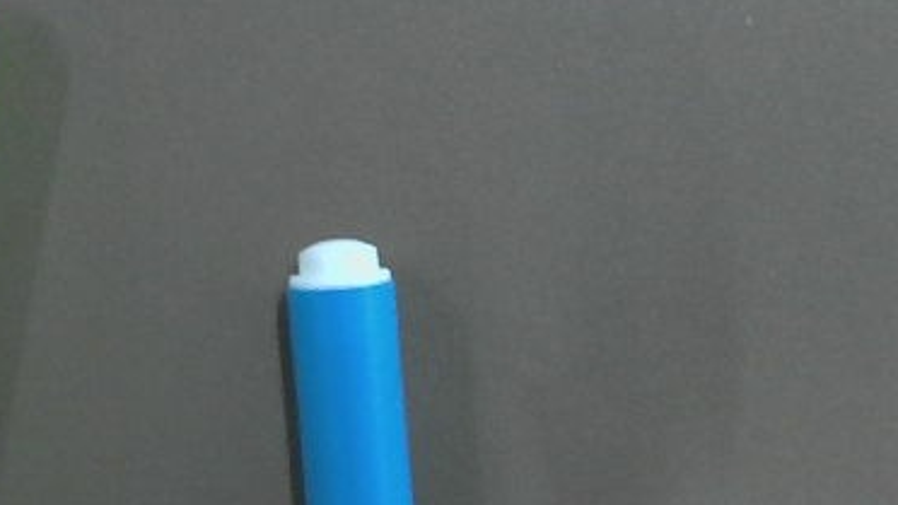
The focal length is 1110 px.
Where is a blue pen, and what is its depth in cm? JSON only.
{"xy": [356, 472], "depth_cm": 15.8}
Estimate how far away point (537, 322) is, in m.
0.171
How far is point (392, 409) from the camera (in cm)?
16.0
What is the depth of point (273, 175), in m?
0.174
